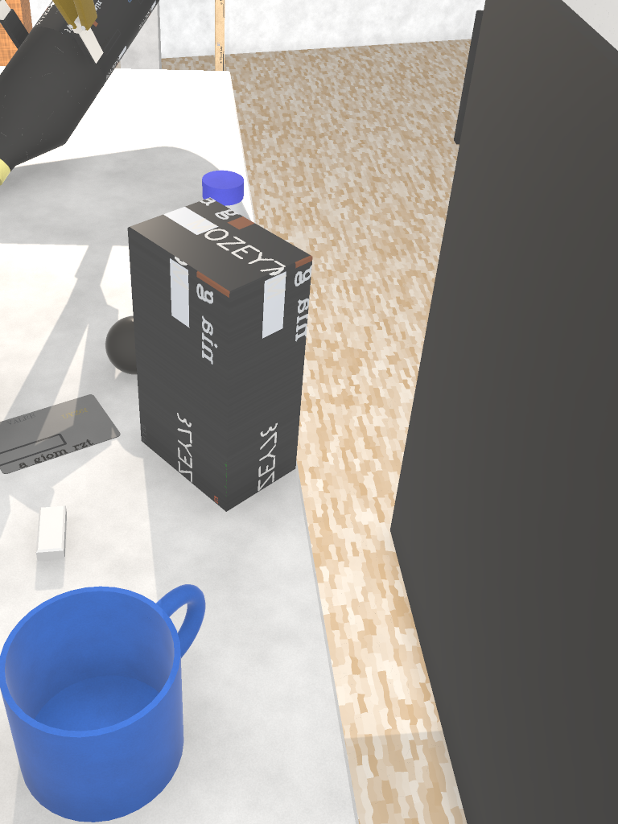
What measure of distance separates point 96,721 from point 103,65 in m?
0.714

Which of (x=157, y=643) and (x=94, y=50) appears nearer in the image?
(x=157, y=643)

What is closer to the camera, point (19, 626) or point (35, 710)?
point (19, 626)

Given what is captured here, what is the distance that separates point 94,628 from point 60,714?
5.2cm

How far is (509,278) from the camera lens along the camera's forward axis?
3.855ft

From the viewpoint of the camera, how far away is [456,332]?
140.4cm

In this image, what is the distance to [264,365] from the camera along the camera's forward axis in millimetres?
561

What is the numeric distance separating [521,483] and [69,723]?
2.569 ft

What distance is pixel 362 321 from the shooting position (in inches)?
97.35

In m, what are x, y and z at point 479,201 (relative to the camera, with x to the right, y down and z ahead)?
(0.237, -0.292, 1.280)

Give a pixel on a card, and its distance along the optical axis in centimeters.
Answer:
[53,433], 66.1 centimeters

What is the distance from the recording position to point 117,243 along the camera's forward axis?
2.862ft

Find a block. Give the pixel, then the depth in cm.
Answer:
[51, 533], 57.6 cm

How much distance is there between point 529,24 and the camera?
1.085 m

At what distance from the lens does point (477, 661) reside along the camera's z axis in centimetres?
135.1

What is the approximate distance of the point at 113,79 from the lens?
1189 mm

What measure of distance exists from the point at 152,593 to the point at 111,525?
0.064m

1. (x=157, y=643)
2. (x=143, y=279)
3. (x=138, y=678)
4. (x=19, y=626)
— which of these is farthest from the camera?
(x=143, y=279)

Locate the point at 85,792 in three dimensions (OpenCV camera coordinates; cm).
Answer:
(-10.4, 17.7, 43.0)
